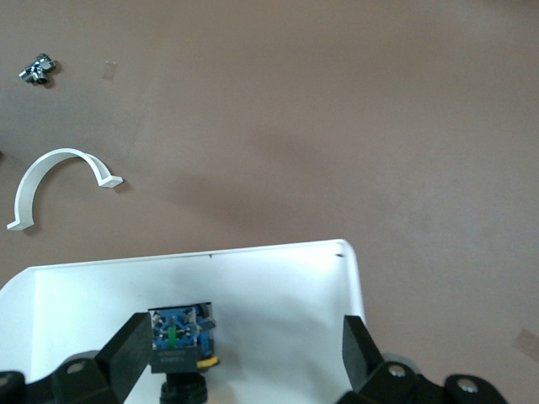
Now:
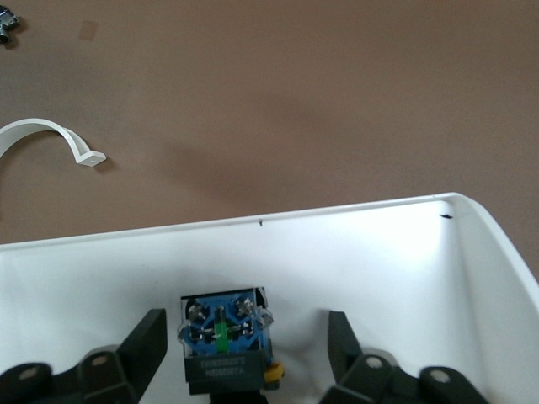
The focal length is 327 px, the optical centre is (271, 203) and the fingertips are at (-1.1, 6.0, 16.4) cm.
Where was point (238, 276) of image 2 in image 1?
[194, 293]
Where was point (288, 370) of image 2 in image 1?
[225, 360]
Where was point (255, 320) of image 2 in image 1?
[193, 326]
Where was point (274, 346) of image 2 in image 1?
[216, 343]
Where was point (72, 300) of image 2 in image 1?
[84, 307]
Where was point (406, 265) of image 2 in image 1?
[304, 291]
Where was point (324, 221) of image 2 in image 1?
[254, 256]
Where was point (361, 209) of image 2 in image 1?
[280, 249]
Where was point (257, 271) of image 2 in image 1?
[207, 290]
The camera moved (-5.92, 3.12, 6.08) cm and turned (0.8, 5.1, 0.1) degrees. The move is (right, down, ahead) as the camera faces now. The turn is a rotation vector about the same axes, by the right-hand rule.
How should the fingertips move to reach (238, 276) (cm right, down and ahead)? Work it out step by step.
Same point in image 1: (194, 293)
Lens distortion: small
With the camera's turn undone = (194, 293) rotated by (-0.8, -5.1, -0.1) degrees = (162, 300)
Parallax in x = 162 - 238 = -76 px
Pixels from centre = 162 - 271 = -109 px
Depth = (focal length * move right - pixels from centre * move ahead) / parallax = (327 * (-5.92) - (-109) * 6.08) / (-76) = (-1935.84 - (-662.72)) / (-76) = -1273.12 / (-76) = 16.8 cm
Right of the camera = (x - centre x) * depth / focal length = (238 - 271) * 16.8 / 327 = -1.7 cm
Down from the camera = (y - centre y) * depth / focal length = (276 - 203) * 16.8 / 327 = 3.8 cm
From the fingertips = (right, down, depth) - fingertips = (-1.7, 3.8, 16.8) - (-1.1, 6.0, 16.4) = (-0.6, -2.2, 0.4) cm
Would the fingertips close on that exact spot? no
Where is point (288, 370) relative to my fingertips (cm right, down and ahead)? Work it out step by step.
Same point in image 1: (225, 360)
Lens distortion: small
With the camera's turn undone = (225, 360) rotated by (-0.8, -5.1, -0.1) degrees = (195, 368)
Parallax in x = 195 - 288 = -93 px
Pixels from centre = 195 - 271 = -76 px
Depth = (focal length * move right - pixels from centre * move ahead) / parallax = (327 * (-5.92) - (-76) * 6.08) / (-93) = (-1935.84 - (-462.08)) / (-93) = -1473.76 / (-93) = 15.8 cm
Right of the camera = (x - centre x) * depth / focal length = (288 - 271) * 15.8 / 327 = 0.8 cm
Down from the camera = (y - centre y) * depth / focal length = (370 - 203) * 15.8 / 327 = 8.1 cm
From the fingertips = (right, down, depth) - fingertips = (0.8, 8.1, 15.8) - (-1.1, 6.0, 16.4) = (1.9, 2.1, -0.6) cm
Would the fingertips close on that exact spot? no
